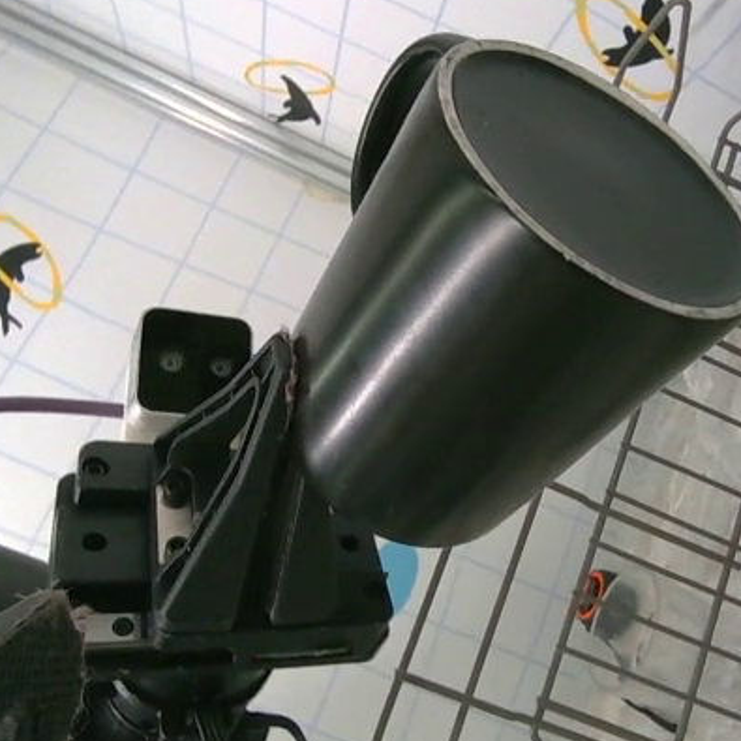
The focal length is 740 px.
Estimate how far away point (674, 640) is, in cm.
57.1
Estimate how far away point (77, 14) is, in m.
0.74
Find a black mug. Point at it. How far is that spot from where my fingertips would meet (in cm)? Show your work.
Where the fingertips would meet: at (433, 631), depth ~ 9.5 cm
Black mug: at (543, 257), depth ~ 12.0 cm
Ahead = object depth - fingertip depth = 12.0 - 9.5 = 2.5 cm
Right of the fingertips ~ 1.8 cm
Down from the fingertips ~ -5.2 cm
Straight-line distance = sqrt(ahead**2 + right**2 + down**2) = sqrt(2.5**2 + 1.8**2 + (-5.2)**2) = 6.0 cm
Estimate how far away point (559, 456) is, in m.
0.16
